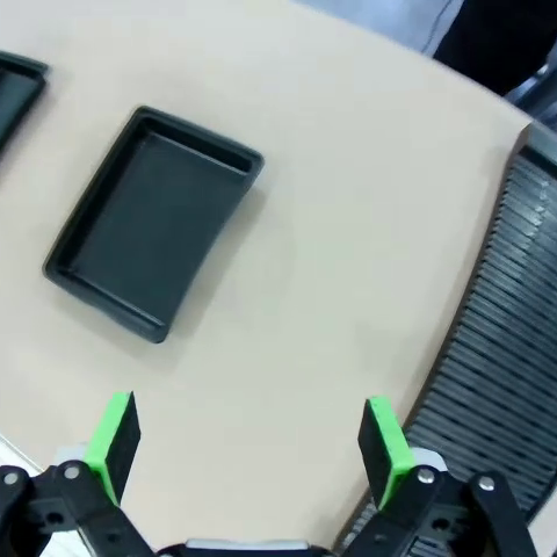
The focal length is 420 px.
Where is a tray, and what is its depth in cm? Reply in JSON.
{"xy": [171, 180], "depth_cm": 38.9}
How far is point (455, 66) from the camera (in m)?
1.01
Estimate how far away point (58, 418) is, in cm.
36.8
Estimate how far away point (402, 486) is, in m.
0.09
